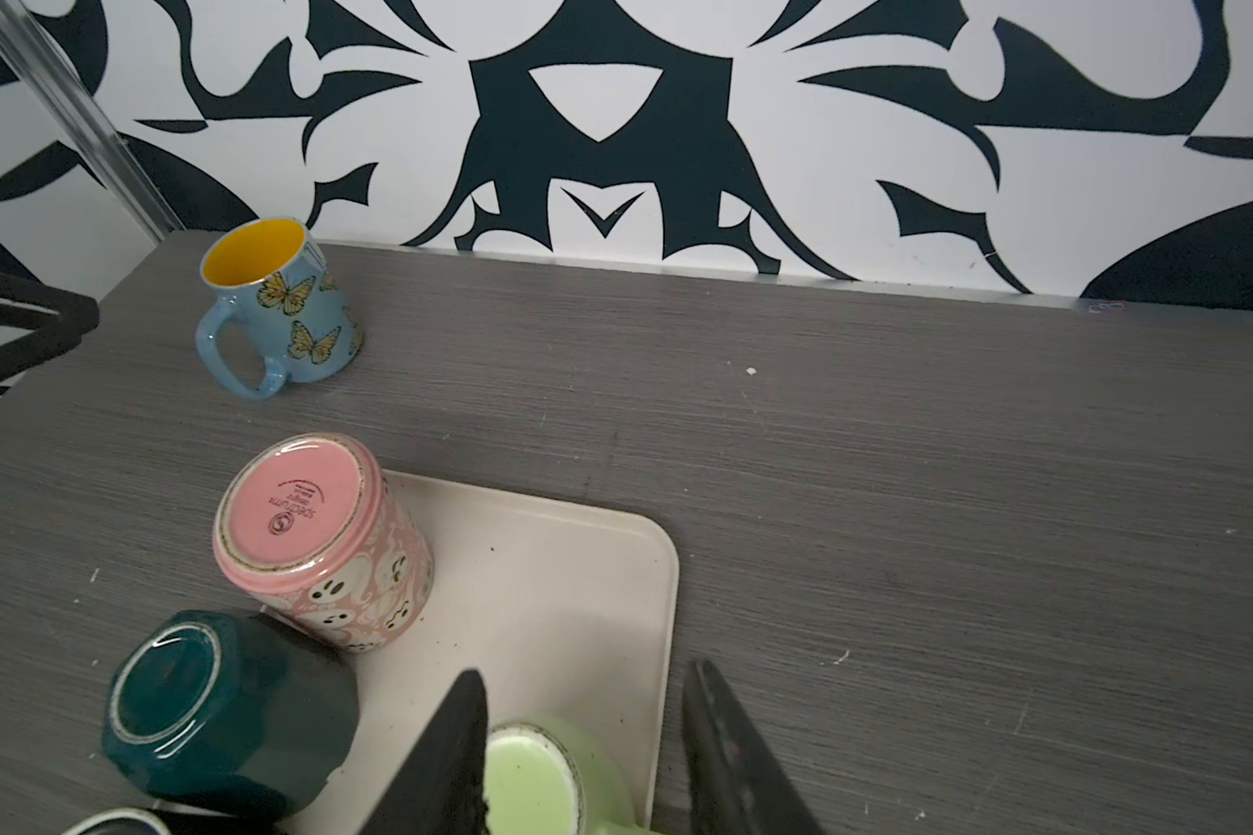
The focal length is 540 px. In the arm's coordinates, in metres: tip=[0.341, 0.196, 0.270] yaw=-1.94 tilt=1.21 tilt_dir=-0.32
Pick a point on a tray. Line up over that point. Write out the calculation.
Tray: at (560, 555)
Where the gripper would land: (654, 829)
Gap right in the image ≈ -0.052 m
Gap up in the image ≈ 0.141 m
Image right, in the arm's axes = (cos(yaw), sin(yaw)) = (cos(-1.94), sin(-1.94)) = (-0.361, -0.933)
Image up, in the arm's axes = (-sin(yaw), cos(yaw)) = (0.933, -0.361)
Move = gap right * image right + gap up * image up = -0.052 * (-0.361, -0.933) + 0.141 * (0.933, -0.361) = (0.150, -0.002) m
Goal = tip + move = (0.341, 0.196) + (0.150, -0.002) = (0.491, 0.194) m
Length of the move = sqrt(0.150^2 + (-0.002)^2) = 0.150 m
Lined up before the move (within 0.02 m)? 0.150 >= 0.02, so no
